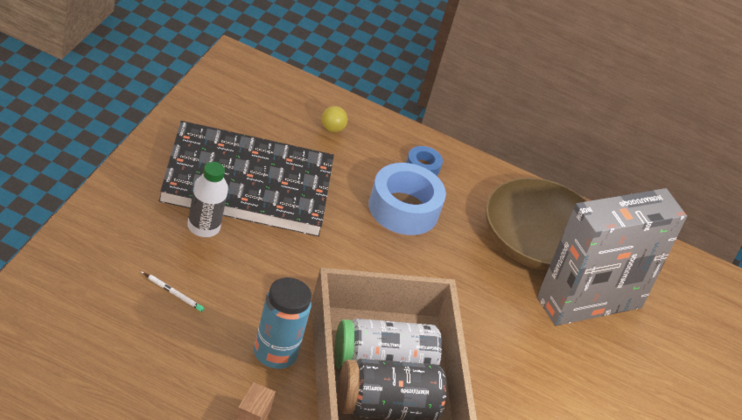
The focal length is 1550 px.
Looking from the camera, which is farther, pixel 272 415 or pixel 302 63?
pixel 302 63

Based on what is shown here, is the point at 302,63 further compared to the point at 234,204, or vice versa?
the point at 302,63

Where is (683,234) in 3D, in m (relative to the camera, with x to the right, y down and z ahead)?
(0.710, 0.057, 3.514)

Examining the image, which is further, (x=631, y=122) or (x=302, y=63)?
(x=302, y=63)

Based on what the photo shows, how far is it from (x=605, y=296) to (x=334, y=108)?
545 millimetres

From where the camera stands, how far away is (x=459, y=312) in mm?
2213

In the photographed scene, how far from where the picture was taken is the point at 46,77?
369.3cm

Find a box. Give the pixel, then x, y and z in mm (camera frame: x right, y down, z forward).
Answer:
(610, 255), at (350, 67, 2262)

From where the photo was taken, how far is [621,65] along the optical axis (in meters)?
3.317

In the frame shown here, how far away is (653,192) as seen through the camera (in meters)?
2.292

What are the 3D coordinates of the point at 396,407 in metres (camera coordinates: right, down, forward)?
(0.035, 0.266, 2.091)

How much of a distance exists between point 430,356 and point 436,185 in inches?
14.75

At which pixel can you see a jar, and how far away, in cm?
(391, 389), 208.4 cm

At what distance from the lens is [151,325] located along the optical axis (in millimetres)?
2175

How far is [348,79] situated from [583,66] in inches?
30.34

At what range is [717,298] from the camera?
246.0cm

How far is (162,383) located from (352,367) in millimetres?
260

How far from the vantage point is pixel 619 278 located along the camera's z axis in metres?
2.317

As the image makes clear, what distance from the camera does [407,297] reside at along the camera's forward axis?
226.5 cm
